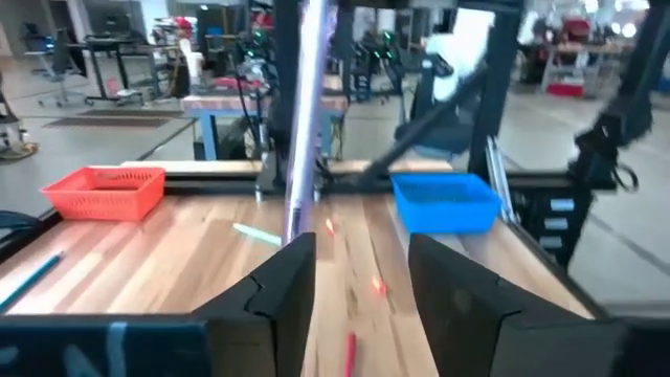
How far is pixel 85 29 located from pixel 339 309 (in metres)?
5.730

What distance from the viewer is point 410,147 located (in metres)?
0.616

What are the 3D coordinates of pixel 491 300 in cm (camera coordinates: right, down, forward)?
(2.9, 2.1, 6.4)

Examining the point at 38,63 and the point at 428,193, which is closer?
the point at 428,193

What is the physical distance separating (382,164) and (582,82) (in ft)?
18.744

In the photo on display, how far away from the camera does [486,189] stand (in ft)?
1.793

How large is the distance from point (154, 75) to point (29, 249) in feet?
17.526

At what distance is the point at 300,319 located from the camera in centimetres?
7.9

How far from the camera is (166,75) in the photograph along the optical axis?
16.322 feet

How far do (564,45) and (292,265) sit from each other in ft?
19.978

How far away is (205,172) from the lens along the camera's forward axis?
0.699 metres

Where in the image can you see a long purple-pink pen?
(304, 125)

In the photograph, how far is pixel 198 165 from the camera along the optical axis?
29.42 inches

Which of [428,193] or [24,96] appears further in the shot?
[24,96]

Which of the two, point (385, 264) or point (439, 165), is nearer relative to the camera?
point (385, 264)

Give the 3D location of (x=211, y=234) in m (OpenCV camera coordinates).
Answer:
(-0.192, 0.066, 0.520)

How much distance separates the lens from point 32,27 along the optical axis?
427.6 centimetres

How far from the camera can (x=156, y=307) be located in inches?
14.96
